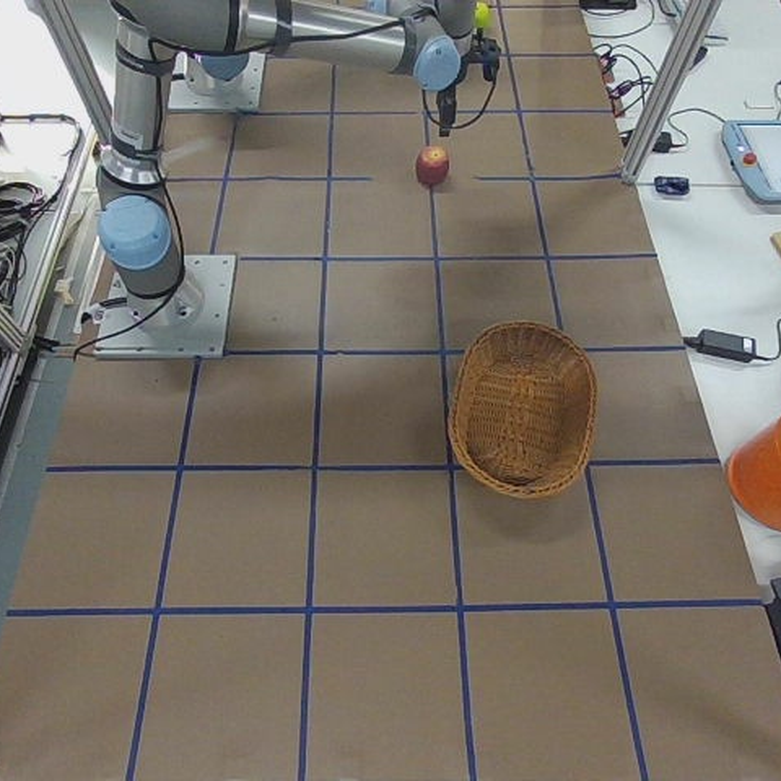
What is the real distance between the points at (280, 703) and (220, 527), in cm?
28.8
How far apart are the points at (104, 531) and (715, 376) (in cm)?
120.2
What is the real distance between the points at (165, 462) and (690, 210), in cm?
133.4
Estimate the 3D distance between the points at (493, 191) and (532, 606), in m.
0.92
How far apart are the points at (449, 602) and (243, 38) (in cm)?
87.2
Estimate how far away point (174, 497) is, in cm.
103.5
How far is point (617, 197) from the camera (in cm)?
138.9
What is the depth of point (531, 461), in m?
1.05
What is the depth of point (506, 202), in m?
1.38
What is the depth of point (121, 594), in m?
0.96
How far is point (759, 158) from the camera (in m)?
1.50
